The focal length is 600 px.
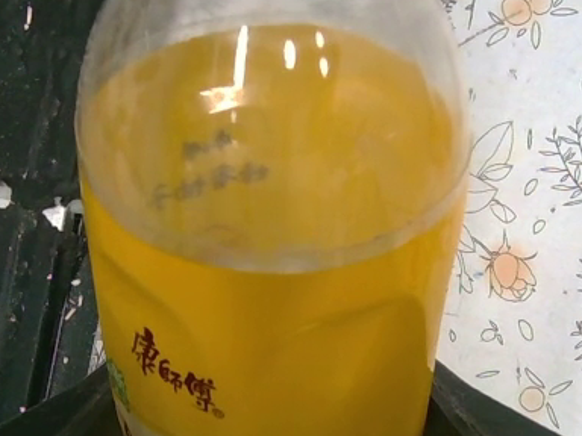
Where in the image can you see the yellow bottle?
(275, 283)

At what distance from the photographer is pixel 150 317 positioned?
7.2cm

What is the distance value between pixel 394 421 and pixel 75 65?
21.7cm

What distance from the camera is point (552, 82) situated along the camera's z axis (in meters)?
0.237

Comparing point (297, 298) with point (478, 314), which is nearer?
point (297, 298)

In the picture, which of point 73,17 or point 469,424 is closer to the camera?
point 469,424

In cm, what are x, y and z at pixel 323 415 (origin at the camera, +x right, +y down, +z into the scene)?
(0.4, 2.7, 7.8)

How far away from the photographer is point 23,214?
0.243 metres

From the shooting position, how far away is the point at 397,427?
3.65 inches

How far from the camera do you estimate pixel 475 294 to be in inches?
8.81

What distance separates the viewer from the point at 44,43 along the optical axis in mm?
256

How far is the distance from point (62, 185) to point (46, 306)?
50 millimetres

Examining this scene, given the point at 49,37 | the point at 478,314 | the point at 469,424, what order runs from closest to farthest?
the point at 469,424, the point at 478,314, the point at 49,37

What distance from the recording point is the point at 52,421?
0.291 feet

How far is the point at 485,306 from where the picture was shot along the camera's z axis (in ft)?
0.731

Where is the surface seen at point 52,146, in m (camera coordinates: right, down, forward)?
(-0.099, -0.030, 0.248)

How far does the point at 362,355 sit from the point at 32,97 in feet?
0.730
